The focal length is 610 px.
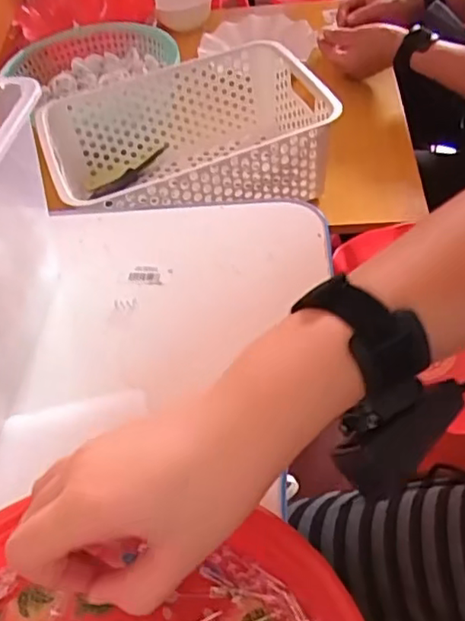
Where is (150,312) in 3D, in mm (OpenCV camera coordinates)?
(-61, 2, 450)

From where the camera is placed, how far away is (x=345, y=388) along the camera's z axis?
0.260m

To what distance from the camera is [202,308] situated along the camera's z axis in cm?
45.0

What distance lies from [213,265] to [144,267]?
0.178 ft

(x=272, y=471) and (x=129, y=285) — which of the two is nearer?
(x=272, y=471)

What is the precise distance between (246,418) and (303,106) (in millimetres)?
568

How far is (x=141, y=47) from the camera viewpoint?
0.922m

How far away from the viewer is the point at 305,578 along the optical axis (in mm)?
294

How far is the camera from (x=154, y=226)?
0.505m

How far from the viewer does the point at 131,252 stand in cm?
48.8

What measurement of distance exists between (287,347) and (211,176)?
0.402m

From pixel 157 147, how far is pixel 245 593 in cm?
63.0

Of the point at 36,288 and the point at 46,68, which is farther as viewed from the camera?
the point at 46,68

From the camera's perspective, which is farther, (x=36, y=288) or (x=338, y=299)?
(x=36, y=288)

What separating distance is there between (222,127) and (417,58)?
0.272 m

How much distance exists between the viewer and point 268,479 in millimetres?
257

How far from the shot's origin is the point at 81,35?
0.937 meters

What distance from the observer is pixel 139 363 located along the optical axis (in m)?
0.413

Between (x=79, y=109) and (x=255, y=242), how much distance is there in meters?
0.387

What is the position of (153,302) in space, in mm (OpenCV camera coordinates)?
(-59, -6, 456)

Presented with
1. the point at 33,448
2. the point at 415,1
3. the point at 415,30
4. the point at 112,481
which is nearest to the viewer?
the point at 112,481

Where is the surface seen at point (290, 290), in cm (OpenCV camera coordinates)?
(4.3, -1.5, 44.8)

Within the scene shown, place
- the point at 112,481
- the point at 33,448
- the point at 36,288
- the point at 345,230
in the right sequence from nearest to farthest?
the point at 112,481 < the point at 33,448 < the point at 36,288 < the point at 345,230
